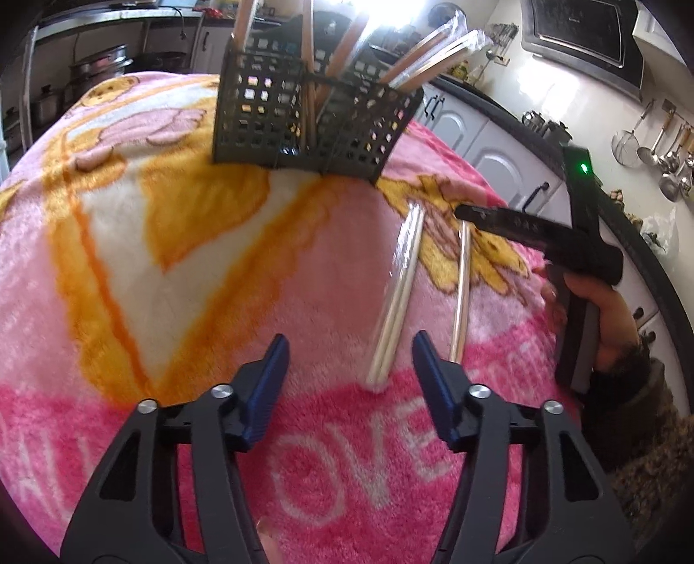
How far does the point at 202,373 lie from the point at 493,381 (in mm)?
185

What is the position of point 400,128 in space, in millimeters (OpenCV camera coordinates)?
(53, -145, 229)

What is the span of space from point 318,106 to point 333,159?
2.34 inches

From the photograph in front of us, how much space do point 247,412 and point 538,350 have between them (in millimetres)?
257

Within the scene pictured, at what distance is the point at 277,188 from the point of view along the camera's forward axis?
21.1cm

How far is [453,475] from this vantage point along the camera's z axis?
0.11 metres

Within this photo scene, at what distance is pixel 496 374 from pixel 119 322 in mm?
244

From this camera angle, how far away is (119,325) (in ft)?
0.32

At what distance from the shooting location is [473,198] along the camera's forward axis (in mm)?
369

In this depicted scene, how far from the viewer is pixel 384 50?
1315mm

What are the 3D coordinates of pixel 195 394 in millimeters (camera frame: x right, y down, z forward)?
(-68, 53, 98)

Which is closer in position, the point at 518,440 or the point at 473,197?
the point at 518,440

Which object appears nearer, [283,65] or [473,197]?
[283,65]

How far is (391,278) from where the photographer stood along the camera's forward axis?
191 millimetres

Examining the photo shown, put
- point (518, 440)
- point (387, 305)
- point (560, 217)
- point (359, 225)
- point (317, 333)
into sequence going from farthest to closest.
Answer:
point (560, 217)
point (359, 225)
point (387, 305)
point (317, 333)
point (518, 440)

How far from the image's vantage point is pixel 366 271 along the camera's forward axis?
0.19m

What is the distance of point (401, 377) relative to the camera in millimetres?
142

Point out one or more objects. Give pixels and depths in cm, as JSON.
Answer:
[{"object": "blanket", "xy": [129, 242], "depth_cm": 12.8}]
